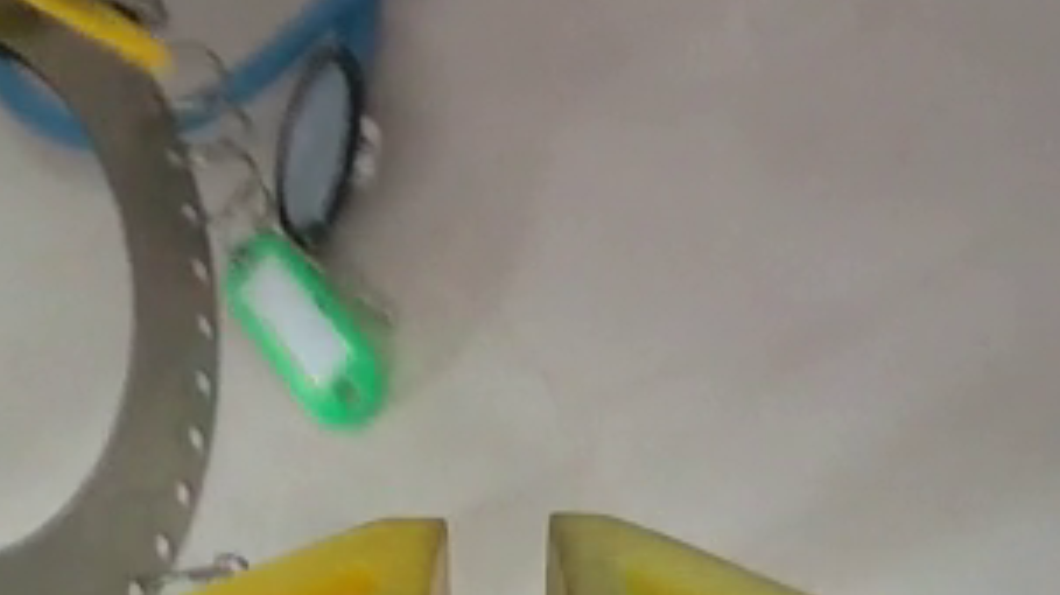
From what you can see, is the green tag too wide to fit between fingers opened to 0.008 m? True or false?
true

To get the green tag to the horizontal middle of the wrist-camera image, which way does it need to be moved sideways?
right

